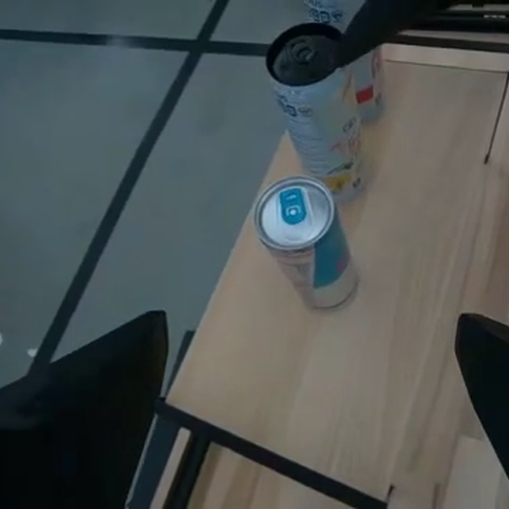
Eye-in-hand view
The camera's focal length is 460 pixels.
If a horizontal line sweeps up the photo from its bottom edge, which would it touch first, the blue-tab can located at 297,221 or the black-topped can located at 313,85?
The blue-tab can.
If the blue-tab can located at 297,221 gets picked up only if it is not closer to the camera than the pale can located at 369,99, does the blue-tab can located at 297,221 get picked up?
No.
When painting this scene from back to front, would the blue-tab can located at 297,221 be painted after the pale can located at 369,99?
Yes.
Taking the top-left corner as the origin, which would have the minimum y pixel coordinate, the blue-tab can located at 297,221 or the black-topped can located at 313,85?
The black-topped can.
